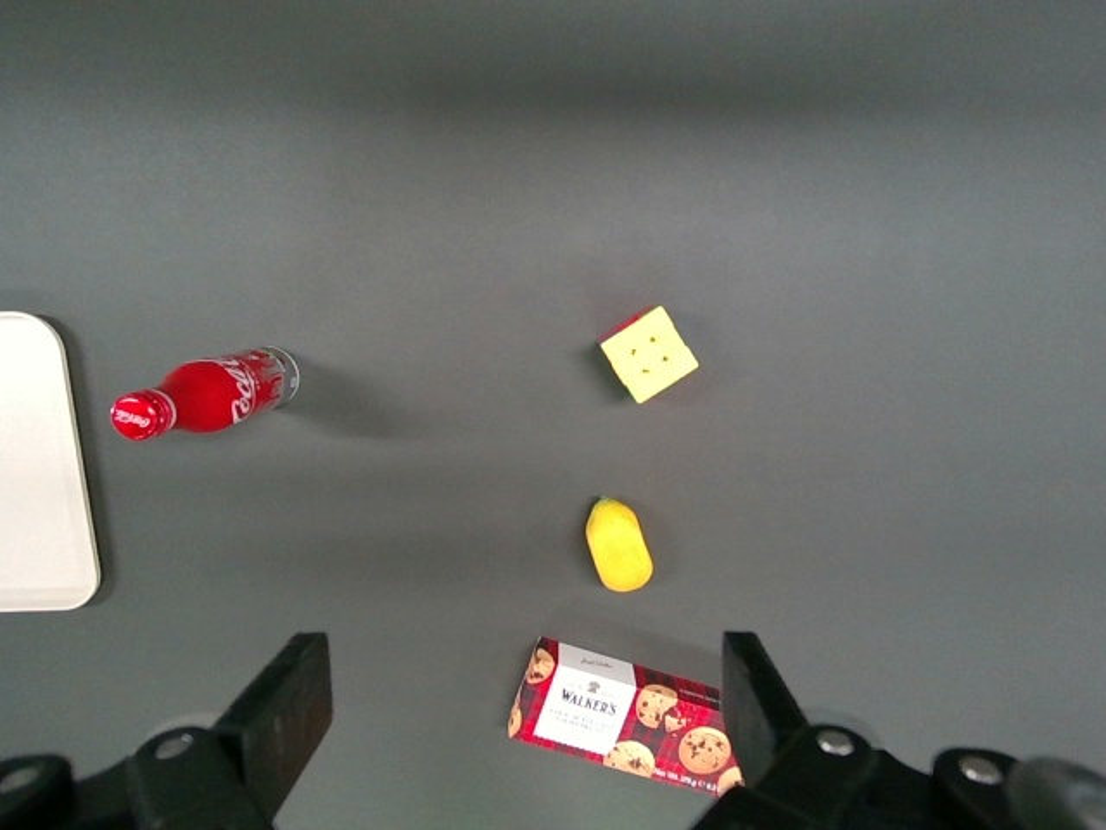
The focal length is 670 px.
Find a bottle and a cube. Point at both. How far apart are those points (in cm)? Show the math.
Bottle: at (204, 396), depth ≈ 41.8 cm
Cube: at (647, 353), depth ≈ 52.3 cm
Offset in the image plane ≈ 29.5 cm
Depth offset = 52.3 − 41.8 = 10.5 cm
Straight-line distance = √(offset in the image plane² + depth offset²) = √(29.5² + 10.5²) = 31.3 cm
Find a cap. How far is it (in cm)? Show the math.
Pixel: (144, 414)
Edge pixels: (138, 391), (149, 438)
Apparent span = √((149 − 138)² + (438 − 391)²) = 48 px
Physical span ≈ 2.8 cm
Distance = focal length × physical span / apparent span = 670 × 2.8 / 48 = 39.1 cm
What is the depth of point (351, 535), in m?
0.583
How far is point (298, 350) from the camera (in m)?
0.555
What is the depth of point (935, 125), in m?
0.538
